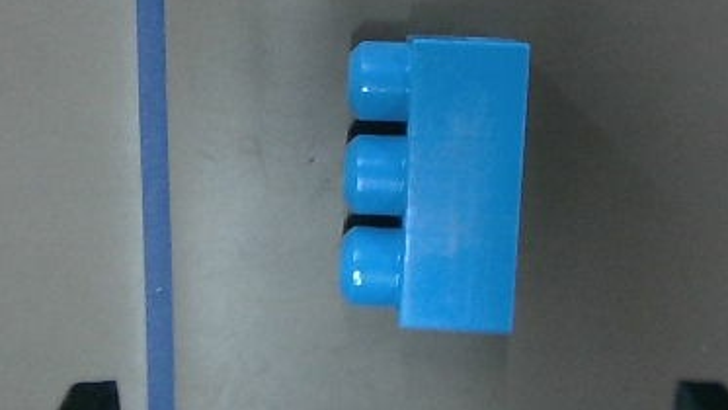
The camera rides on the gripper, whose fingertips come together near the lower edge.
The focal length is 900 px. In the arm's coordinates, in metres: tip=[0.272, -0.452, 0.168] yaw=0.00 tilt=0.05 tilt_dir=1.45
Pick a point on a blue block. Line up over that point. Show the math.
Blue block: pixel (447, 176)
Spot straight below the gripper: (371, 219)
Gap right in the picture ≈ 0.025 m
Gap up in the picture ≈ 0.015 m
Picture right, in the arm's axes = (cos(yaw), sin(yaw)) = (cos(0.00), sin(0.00)) = (1.000, 0.000)
Picture up, in the arm's axes = (-sin(yaw), cos(yaw)) = (0.000, 1.000)
Move = gap right × picture right + gap up × picture up = 0.025 × (1.000, 0.000) + 0.015 × (0.000, 1.000) = (0.025, 0.015) m
New position = tip + move = (0.272, -0.452) + (0.025, 0.015) = (0.297, -0.437) m
Length of the move = √(0.025² + 0.015²) = 0.029 m
Lined up to begin with (within 0.02 m)? 0.029 ≥ 0.02, so no
